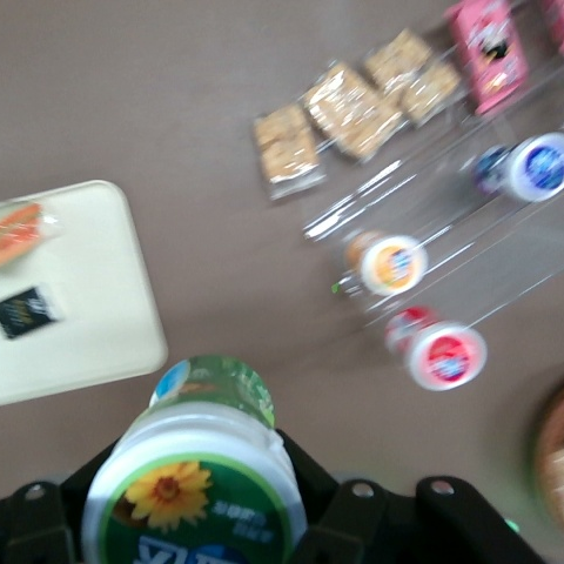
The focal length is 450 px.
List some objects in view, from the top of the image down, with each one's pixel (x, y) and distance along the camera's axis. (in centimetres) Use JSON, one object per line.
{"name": "pink snack package", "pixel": [489, 47], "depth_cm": 48.7}
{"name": "orange white bottle", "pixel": [385, 264], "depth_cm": 42.9}

